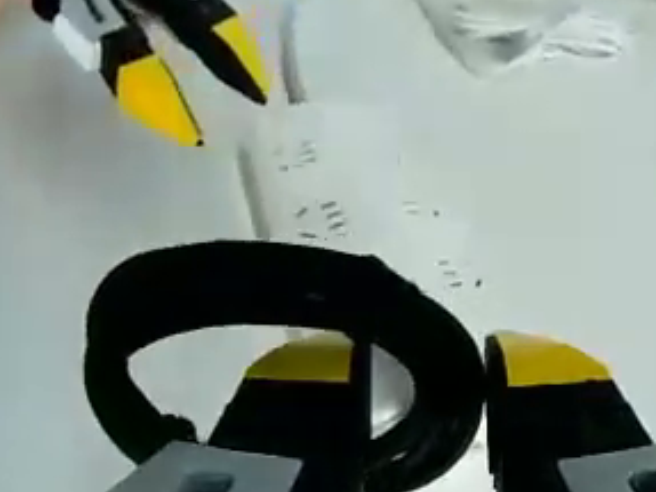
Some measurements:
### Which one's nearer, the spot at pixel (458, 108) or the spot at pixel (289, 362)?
the spot at pixel (289, 362)

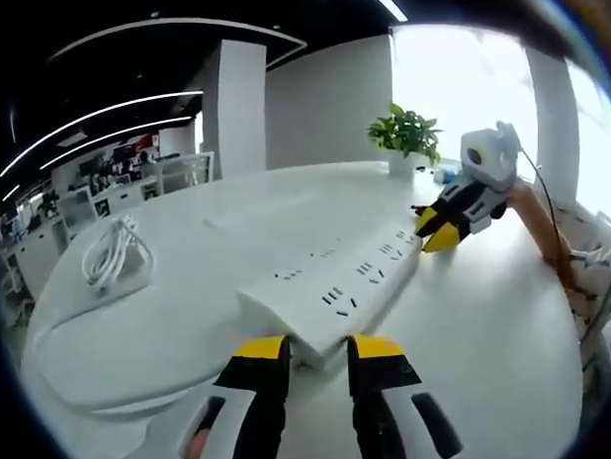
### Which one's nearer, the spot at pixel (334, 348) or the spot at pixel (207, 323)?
the spot at pixel (334, 348)

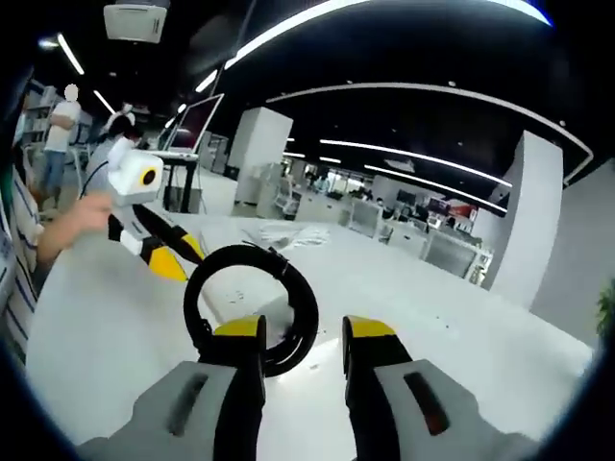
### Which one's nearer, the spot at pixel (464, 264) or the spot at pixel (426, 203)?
the spot at pixel (464, 264)

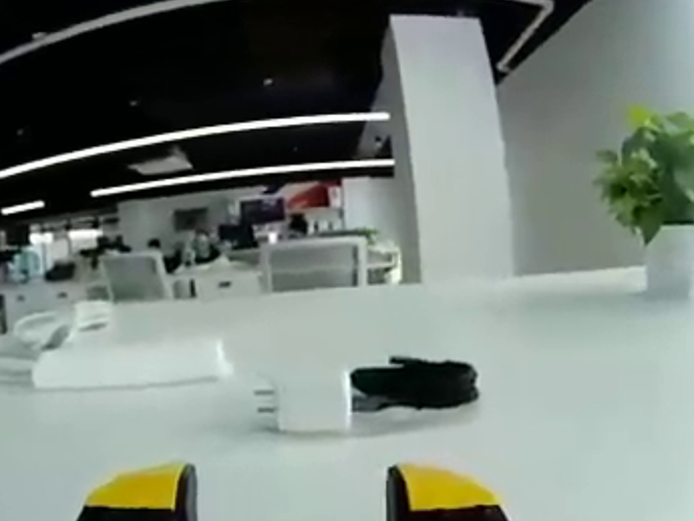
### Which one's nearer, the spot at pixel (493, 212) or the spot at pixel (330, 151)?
the spot at pixel (493, 212)

